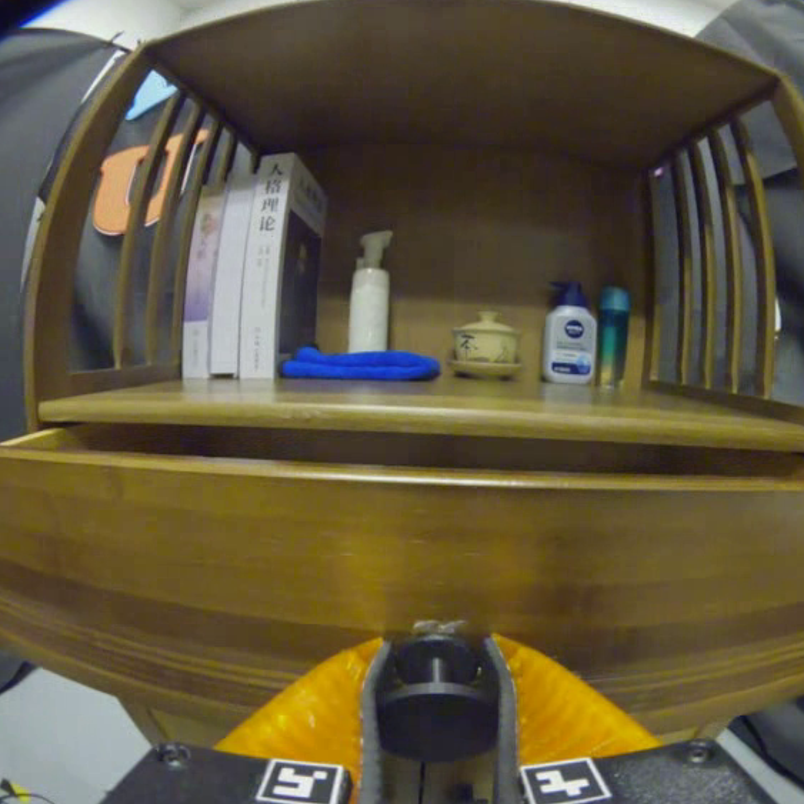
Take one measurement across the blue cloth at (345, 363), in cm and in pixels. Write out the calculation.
True size ≈ 14.5 cm
Opposite edges: (285, 362), (439, 366)
Size in the image = √((439 − 285)² + (366 − 362)²) = 154 px
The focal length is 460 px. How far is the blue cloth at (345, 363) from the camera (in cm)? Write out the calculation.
Depth = focal length × true size ÷ size in the image = 460 × 14.5 ÷ 154 = 43.3 cm
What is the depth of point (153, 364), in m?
0.358
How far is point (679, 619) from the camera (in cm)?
14.5
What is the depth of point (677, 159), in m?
0.382
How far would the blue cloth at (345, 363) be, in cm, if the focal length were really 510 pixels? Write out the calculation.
Depth = focal length × true size ÷ size in the image = 510 × 14.5 ÷ 154 = 48.0 cm
